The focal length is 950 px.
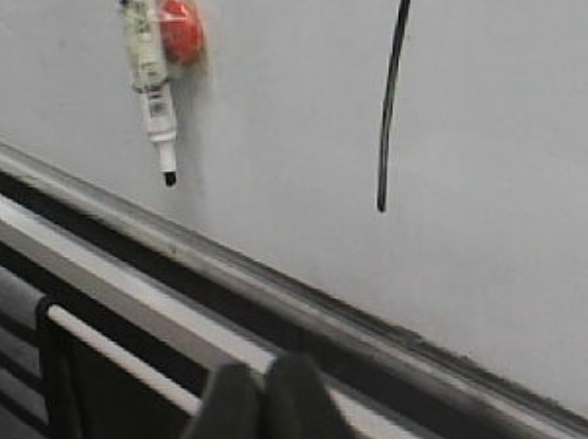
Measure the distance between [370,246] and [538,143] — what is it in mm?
90

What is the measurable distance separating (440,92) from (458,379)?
106 millimetres

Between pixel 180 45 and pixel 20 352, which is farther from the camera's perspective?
pixel 20 352

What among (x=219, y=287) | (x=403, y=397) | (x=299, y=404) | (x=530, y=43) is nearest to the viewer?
(x=299, y=404)

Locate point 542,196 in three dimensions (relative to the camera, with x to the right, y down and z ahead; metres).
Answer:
(0.077, -0.007, 0.299)

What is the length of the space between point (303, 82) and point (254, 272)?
0.102 metres

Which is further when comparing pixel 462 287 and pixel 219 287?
pixel 219 287

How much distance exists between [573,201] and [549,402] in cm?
7.5

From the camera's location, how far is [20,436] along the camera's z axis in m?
0.713

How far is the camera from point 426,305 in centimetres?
35.2

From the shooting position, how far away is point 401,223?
1.140 ft

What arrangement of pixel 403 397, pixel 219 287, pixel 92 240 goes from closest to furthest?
pixel 403 397
pixel 219 287
pixel 92 240

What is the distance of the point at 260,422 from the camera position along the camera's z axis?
3.80 inches

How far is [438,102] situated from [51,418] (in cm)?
43.9

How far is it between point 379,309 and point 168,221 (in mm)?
140

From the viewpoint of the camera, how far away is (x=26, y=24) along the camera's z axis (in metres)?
0.517

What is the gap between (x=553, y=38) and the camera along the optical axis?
0.278 metres

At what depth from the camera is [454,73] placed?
308 millimetres

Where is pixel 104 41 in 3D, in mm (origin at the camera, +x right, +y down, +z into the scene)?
(-92, -87, 460)

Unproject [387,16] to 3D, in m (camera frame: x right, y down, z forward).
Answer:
(0.032, -0.069, 0.321)

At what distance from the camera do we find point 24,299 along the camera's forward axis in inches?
24.96

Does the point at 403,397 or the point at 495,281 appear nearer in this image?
the point at 495,281

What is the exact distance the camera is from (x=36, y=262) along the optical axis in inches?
23.42
